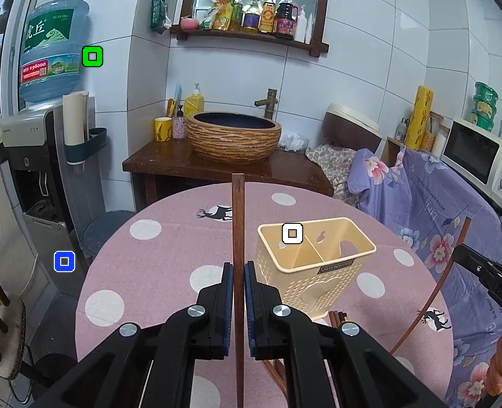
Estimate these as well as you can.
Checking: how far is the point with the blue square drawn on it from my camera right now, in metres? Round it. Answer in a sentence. Relative to the camera, the point with the blue square drawn on it sits at a depth of 0.68 m.
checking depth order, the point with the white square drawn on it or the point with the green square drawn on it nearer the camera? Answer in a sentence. Comparing the point with the white square drawn on it with the point with the green square drawn on it, the nearer to the camera is the point with the white square drawn on it.
